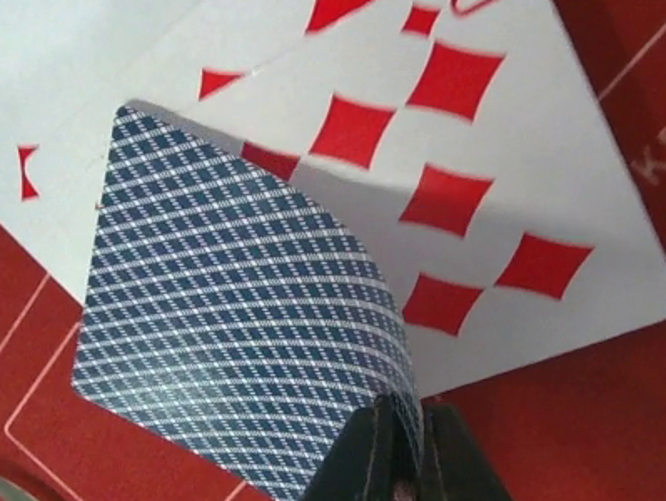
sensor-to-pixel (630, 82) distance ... 90 mm.
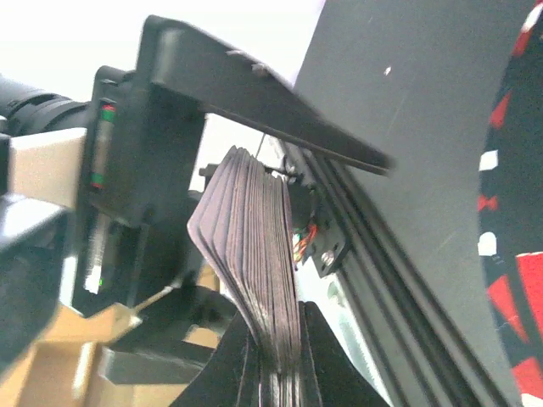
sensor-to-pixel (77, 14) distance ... 523 mm.
